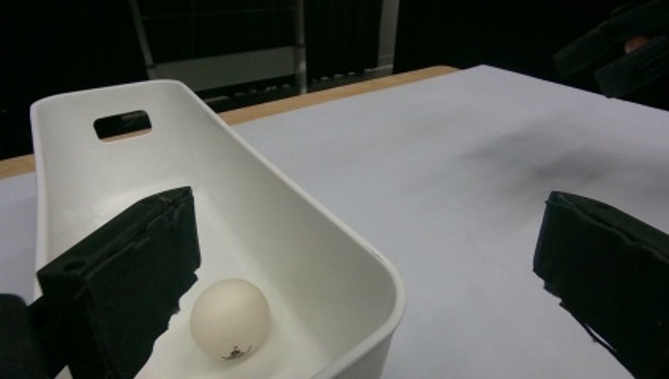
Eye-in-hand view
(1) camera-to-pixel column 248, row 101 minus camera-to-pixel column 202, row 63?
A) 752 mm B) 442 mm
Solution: B
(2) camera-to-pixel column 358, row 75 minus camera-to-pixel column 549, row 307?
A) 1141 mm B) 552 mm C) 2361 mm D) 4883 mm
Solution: C
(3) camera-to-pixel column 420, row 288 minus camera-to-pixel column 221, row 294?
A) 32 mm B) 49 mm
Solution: B
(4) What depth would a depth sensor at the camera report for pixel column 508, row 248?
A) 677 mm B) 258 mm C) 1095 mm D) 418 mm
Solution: B
